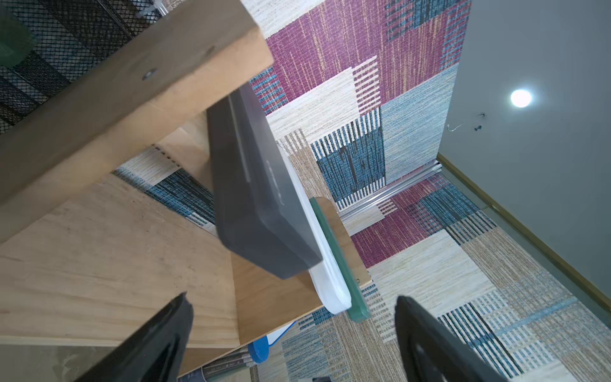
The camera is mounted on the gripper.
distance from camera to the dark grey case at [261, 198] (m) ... 0.08
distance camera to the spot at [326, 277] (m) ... 0.19
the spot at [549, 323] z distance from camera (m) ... 0.54
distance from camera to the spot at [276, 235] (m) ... 0.09
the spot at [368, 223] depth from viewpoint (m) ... 0.87
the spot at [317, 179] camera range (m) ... 0.72
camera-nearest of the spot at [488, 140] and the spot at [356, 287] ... spot at [356, 287]
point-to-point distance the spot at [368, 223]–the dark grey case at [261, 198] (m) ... 0.85
